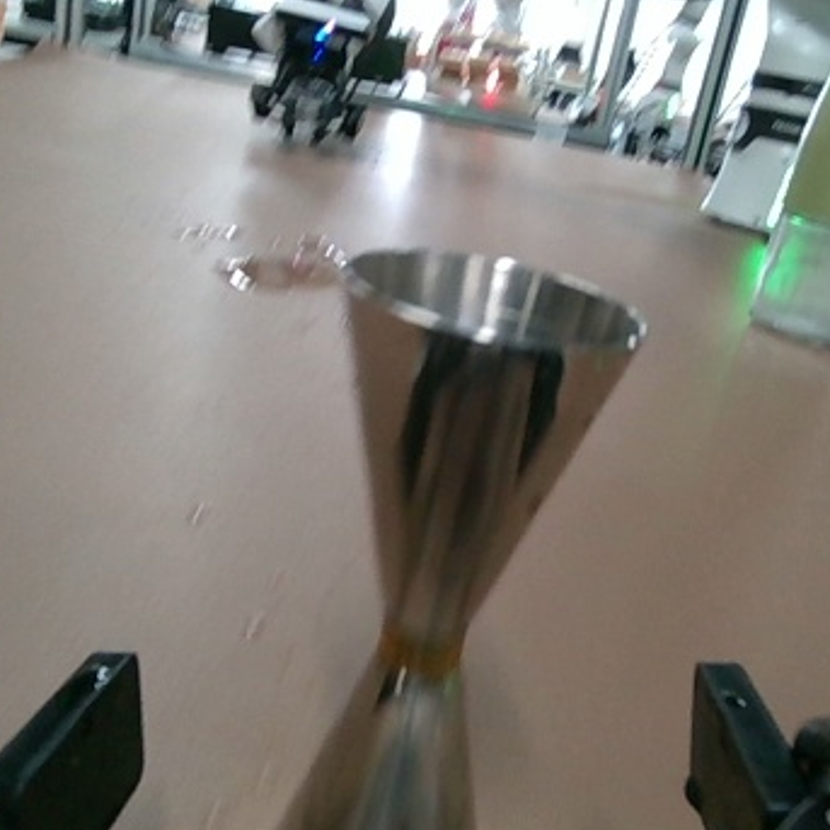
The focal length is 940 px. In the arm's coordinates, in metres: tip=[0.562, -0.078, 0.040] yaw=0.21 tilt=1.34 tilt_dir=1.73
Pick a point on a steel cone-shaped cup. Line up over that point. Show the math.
Steel cone-shaped cup: at (494, 359)
Spot straight below the gripper: (417, 706)
Gap right in the image ≈ -0.001 m
Gap up in the image ≈ -0.017 m (as if seen from straight overhead; perspective puts the point's pixel above the landing spot)
Image right, in the arm's axes = (cos(yaw), sin(yaw)) = (cos(0.21), sin(0.21)) = (0.978, 0.208)
Image up, in the arm's axes = (-sin(yaw), cos(yaw)) = (-0.208, 0.978)
Move = gap right × image right + gap up × image up = -0.001 × (0.978, 0.208) + (-0.017) × (-0.208, 0.978) = (0.003, -0.017) m
Goal = tip + move = (0.562, -0.078) + (0.003, -0.017) = (0.565, -0.095) m
Length of the move = √(0.003² + (-0.017)²) = 0.017 m
Lined up to begin with (within 0.02 m)? 0.017 < 0.02, so yes
